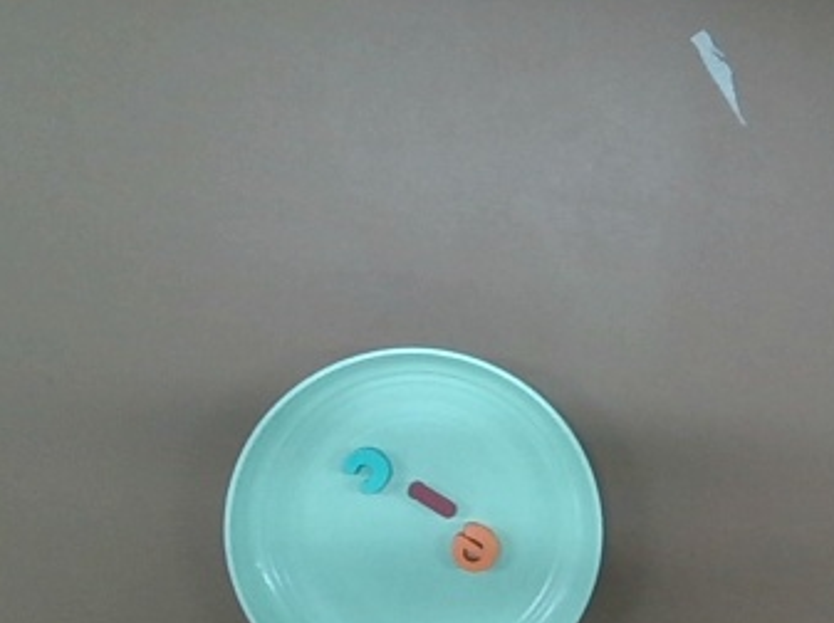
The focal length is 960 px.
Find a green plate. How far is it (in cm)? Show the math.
Location: (350, 584)
Opposite edges: (226, 531), (600, 531)
Apparent size = 600 - 226 = 374 px
Actual size ≈ 19.6 cm
Depth = focal length · actual size / apparent size = 960 · 19.6 / 374 = 50.3 cm
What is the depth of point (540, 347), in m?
0.523
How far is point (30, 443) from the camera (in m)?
0.514
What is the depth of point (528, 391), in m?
0.500
